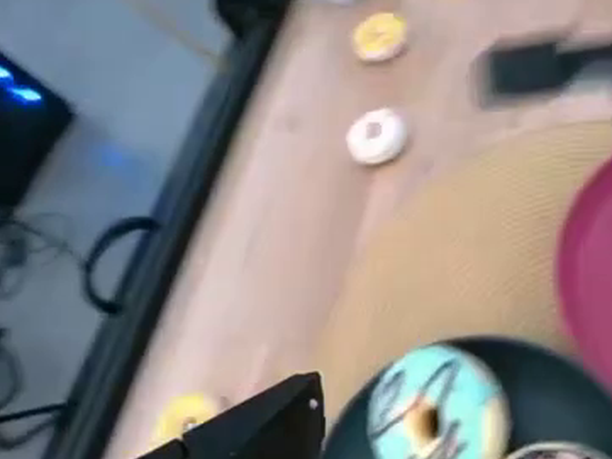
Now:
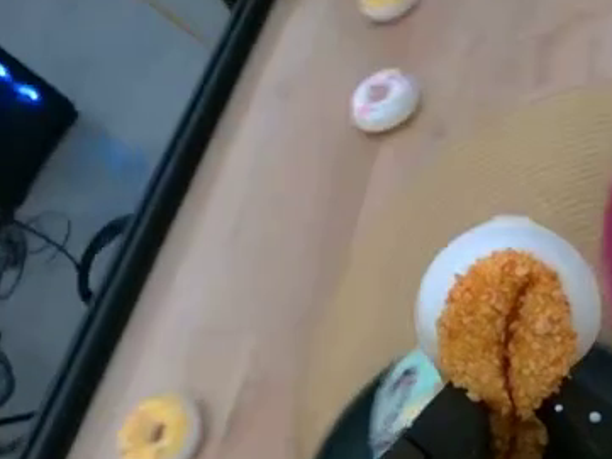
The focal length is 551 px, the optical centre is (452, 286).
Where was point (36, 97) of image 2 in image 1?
[37, 100]
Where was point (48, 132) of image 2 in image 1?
[47, 134]
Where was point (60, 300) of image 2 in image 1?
[65, 298]
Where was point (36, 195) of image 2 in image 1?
[36, 196]
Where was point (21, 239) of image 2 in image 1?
[22, 239]
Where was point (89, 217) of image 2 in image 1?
[91, 218]
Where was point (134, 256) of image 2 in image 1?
[161, 273]
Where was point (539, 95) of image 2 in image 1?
[511, 137]
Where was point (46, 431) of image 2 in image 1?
[91, 425]
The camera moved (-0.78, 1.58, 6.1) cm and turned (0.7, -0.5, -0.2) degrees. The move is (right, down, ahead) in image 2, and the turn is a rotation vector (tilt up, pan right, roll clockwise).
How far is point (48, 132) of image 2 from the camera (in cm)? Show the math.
In image 1: (47, 134)
Lens distortion: small
Corrected for the turn = (47, 134) rotated by (-0.7, 0.5, 0.2) degrees = (56, 141)
Disparity in y = 141 − 132 = 9 px, too small to triangulate
Depth ≈ 218.4 cm
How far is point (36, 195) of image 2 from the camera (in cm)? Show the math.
In image 1: (36, 196)
Lens distortion: small
Corrected for the turn = (36, 196) rotated by (-0.7, 0.5, 0.2) degrees = (45, 202)
Disparity in x = 45 − 36 = 9 px, too small to triangulate
Depth ≈ 206.6 cm
